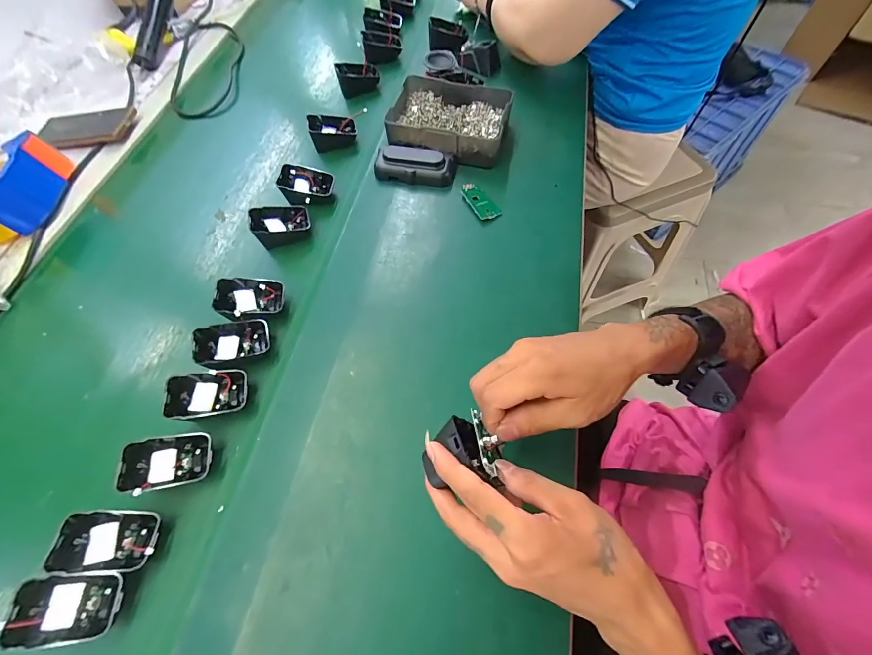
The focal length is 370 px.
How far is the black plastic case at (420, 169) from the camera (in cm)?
48.8
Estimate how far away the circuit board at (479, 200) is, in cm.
47.0
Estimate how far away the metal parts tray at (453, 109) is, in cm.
52.1
